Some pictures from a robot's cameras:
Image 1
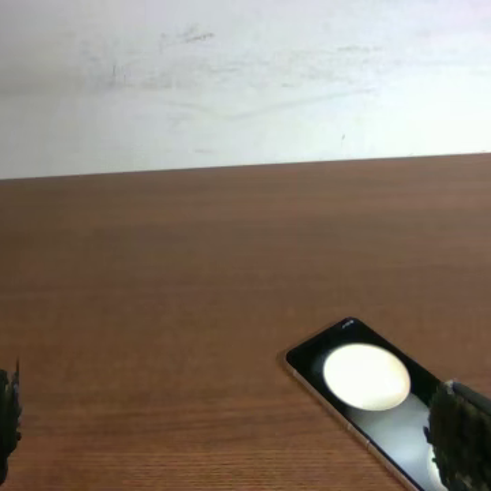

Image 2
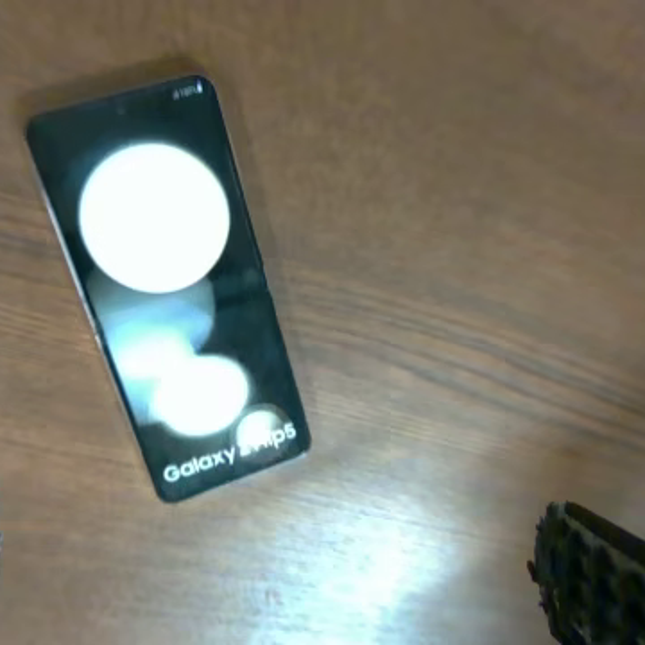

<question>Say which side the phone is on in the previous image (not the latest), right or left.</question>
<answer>right</answer>
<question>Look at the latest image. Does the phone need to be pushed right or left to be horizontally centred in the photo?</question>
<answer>right</answer>
